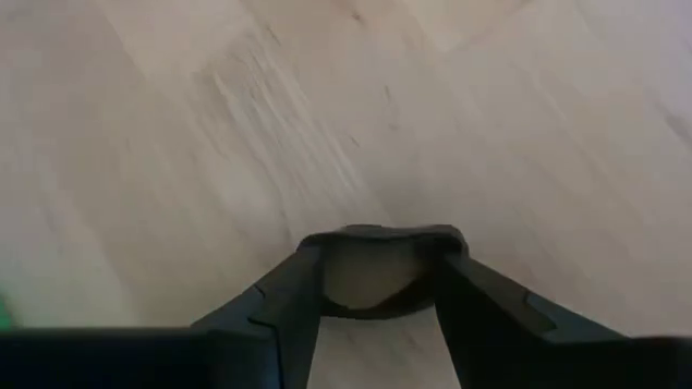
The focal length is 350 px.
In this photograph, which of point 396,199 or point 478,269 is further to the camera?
point 396,199

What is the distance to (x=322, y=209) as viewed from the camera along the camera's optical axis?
0.405 ft

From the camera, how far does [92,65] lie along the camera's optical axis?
13.6 centimetres

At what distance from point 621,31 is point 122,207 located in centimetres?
18.8

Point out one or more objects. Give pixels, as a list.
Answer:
- small black rubber band [377, 311]

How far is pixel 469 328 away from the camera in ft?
0.27

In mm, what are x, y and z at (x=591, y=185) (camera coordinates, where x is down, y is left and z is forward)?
(-3, -82, 116)

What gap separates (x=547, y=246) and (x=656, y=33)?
0.08 m

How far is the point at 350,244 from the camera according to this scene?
0.379 ft

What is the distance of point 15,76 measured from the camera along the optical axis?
0.14 meters

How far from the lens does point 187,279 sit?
125 mm

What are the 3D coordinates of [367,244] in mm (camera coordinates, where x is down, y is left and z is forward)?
(16, -7, 115)

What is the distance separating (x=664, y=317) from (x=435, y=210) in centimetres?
7.9

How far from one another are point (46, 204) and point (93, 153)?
2.6cm

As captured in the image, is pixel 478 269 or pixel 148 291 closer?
pixel 478 269

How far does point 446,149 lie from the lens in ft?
0.40

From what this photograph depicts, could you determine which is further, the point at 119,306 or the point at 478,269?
the point at 119,306

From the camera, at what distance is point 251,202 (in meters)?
0.13
